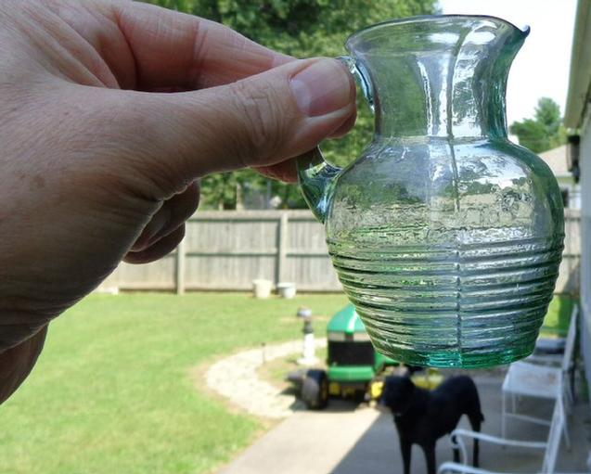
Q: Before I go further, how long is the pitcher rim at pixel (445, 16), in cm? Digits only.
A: 5.2
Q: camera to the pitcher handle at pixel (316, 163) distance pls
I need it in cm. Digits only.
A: 36.6
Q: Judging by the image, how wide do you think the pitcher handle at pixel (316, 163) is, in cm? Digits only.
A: 1.1
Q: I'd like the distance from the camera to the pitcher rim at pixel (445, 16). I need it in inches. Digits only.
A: 12.7
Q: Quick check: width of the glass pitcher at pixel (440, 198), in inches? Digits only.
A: 2.7
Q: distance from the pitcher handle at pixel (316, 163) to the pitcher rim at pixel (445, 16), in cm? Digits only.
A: 6.7
